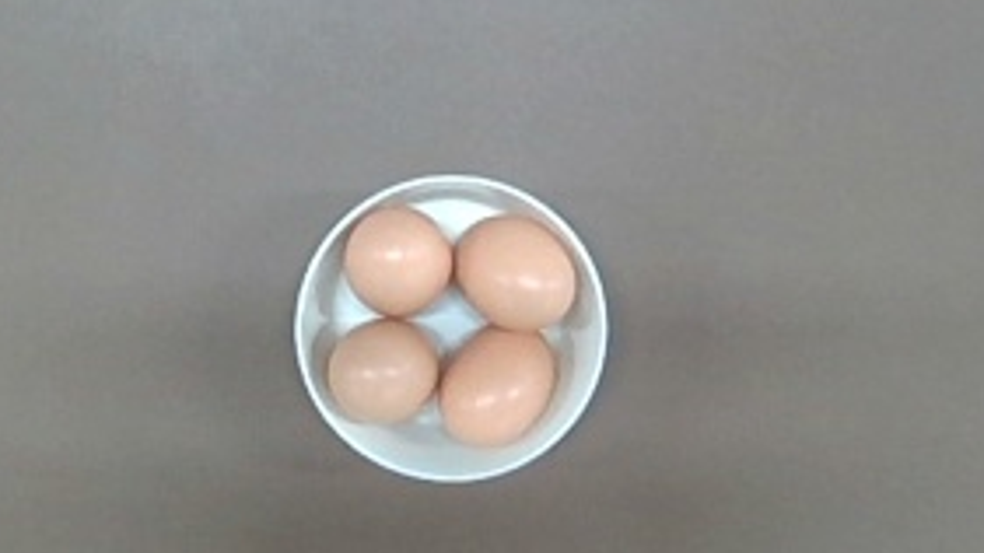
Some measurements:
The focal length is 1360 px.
### Two boxes are each made to snugly fit one item, the bowl at 456,201 or the brown egg at 495,393. Which box is made for the bowl at 456,201, the smaller box or the bigger box?
the bigger box

### If a camera held a short fixed distance away must tile images to capture a whole object, which of the brown egg at 495,393 or the bowl at 456,201 would need fewer tiles?
the brown egg

